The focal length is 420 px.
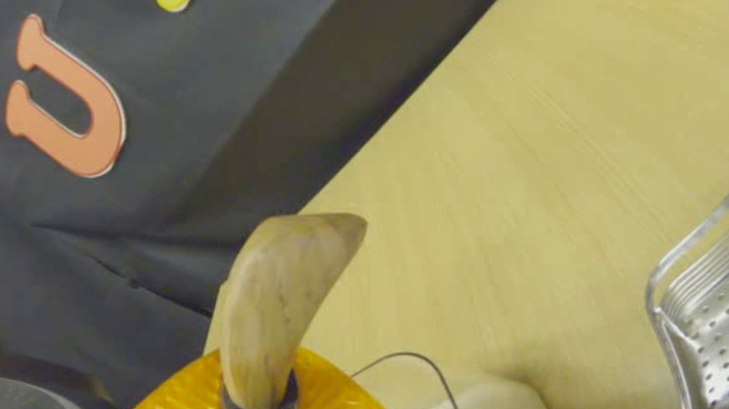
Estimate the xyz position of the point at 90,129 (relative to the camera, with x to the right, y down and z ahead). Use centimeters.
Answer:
(-48.5, -15.5, 62.6)

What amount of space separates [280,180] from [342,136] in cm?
15.1

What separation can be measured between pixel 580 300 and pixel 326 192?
1.637 ft

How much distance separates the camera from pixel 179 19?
0.490 metres

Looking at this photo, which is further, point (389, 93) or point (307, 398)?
point (389, 93)

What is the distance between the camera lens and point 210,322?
1.039 m

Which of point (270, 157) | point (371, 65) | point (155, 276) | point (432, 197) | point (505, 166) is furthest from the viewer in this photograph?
point (155, 276)

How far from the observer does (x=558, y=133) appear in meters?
0.366

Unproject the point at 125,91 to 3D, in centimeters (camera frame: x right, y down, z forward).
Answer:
(-37.2, -21.0, 56.9)

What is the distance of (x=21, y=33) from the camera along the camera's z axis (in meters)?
0.472

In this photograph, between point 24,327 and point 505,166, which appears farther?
point 24,327

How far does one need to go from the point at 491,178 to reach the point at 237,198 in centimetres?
50.2

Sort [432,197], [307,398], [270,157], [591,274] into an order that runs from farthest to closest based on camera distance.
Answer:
[270,157], [432,197], [591,274], [307,398]

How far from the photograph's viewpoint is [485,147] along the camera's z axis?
17.46 inches

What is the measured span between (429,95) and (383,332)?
1.217ft

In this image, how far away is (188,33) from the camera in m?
0.506

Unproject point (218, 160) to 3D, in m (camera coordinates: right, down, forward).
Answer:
(-0.244, -0.086, 0.673)

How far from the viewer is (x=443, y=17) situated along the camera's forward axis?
1.719ft

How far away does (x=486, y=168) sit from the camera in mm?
427

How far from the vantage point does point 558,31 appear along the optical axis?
412 mm

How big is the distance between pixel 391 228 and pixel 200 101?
36.0 centimetres

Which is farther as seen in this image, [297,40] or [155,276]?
[155,276]

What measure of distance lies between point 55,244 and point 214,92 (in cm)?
65.1
